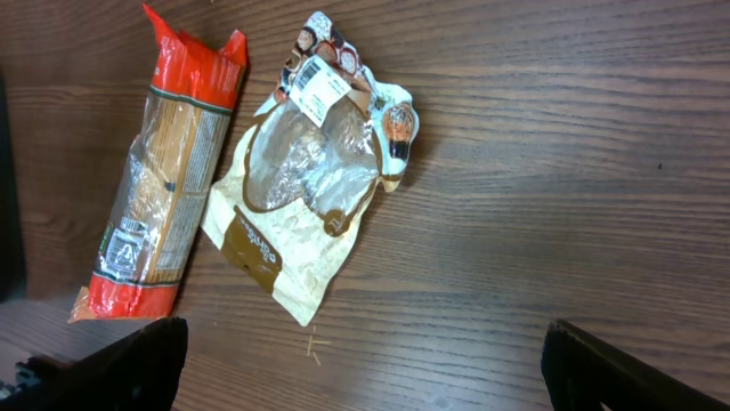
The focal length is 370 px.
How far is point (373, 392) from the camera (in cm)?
31.5
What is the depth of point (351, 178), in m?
0.28
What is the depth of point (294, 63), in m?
0.30
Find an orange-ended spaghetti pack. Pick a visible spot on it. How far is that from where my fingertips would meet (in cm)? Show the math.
Where the fingertips would meet: pixel (360, 339), depth ≈ 9.5 cm
Orange-ended spaghetti pack: pixel (130, 291), depth ≈ 34.6 cm
Forward = object depth - fingertip depth = 34.6 - 9.5 = 25.1 cm
Right of the fingertips ≈ -21.8 cm
Down from the fingertips ≈ 4.8 cm
Straight-line distance = √(forward² + right² + down²) = √(25.1² + (-21.8)² + 4.8²) = 33.6 cm
